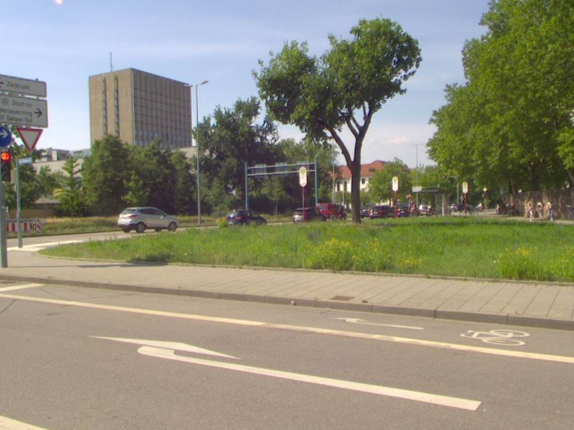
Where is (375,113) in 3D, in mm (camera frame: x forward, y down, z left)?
(29657, -5096, -4590)

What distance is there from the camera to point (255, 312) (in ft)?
29.5

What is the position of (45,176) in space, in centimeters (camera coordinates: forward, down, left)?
(6134, -416, 2714)

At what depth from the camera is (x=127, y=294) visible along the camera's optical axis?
11.0 meters

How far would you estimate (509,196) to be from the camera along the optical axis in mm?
64716

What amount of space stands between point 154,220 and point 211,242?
19521 mm

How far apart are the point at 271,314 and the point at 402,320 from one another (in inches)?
79.7

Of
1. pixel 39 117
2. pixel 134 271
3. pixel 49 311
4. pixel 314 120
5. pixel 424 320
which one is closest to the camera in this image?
pixel 424 320

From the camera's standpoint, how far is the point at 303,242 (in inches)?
689

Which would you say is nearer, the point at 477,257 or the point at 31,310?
the point at 31,310

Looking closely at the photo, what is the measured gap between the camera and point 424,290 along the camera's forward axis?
10.2 metres

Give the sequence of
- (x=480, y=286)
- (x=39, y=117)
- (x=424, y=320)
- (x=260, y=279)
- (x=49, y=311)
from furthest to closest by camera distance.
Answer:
(x=39, y=117) → (x=260, y=279) → (x=480, y=286) → (x=49, y=311) → (x=424, y=320)

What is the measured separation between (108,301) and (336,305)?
166 inches

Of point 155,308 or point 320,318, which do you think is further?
point 155,308

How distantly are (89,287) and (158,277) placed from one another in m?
1.51

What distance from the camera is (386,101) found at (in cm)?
3060

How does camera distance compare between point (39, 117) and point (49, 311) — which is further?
point (39, 117)

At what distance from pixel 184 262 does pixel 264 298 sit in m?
5.44

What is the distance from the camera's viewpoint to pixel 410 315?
8.67 metres

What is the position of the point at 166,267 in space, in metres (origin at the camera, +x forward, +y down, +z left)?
(14.28, 1.31, 3.11)

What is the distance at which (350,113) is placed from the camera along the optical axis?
30.0 m

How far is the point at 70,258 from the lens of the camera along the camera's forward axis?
16.9 meters

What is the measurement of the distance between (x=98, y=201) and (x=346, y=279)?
64666 mm
